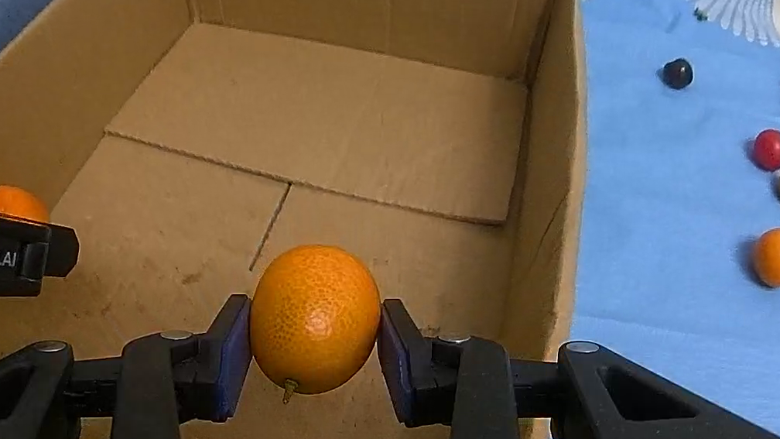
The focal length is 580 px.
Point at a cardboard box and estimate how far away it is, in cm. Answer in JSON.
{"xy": [243, 89], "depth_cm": 39.7}
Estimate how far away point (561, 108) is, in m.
0.257
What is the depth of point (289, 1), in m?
0.409
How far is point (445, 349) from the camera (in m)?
0.101
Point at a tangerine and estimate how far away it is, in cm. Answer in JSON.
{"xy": [316, 309], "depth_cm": 12.7}
